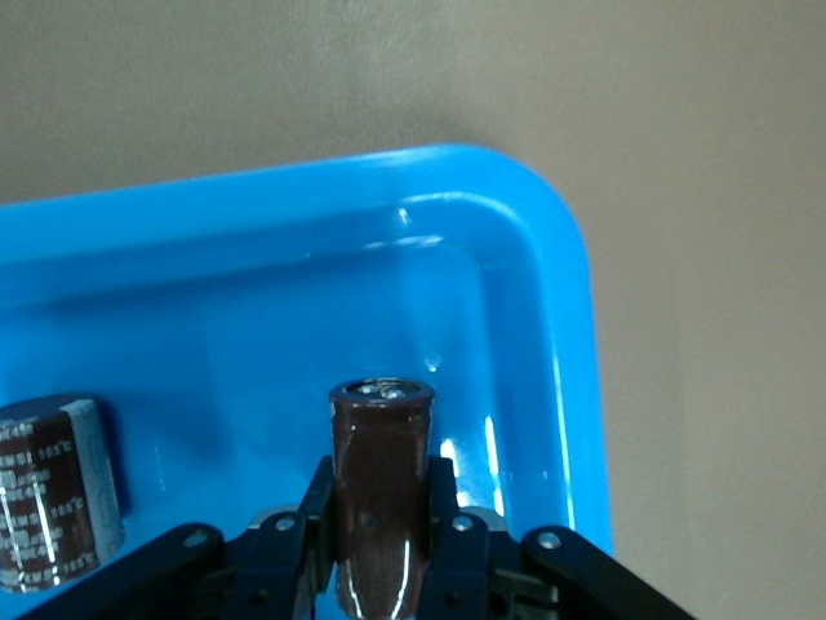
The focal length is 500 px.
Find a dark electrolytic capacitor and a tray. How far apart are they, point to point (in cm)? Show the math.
Dark electrolytic capacitor: at (380, 413), depth ≈ 12.4 cm
Tray: at (211, 302), depth ≈ 15.2 cm
Offset across the image ≈ 6.0 cm
Depth offset = 15.2 - 12.4 = 2.8 cm
Distance = sqrt(offset across the image^2 + depth offset^2) = sqrt(6.0^2 + 2.8^2) = 6.6 cm
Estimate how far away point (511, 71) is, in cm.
15.2
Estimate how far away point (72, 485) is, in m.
0.139
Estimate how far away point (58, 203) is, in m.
0.113
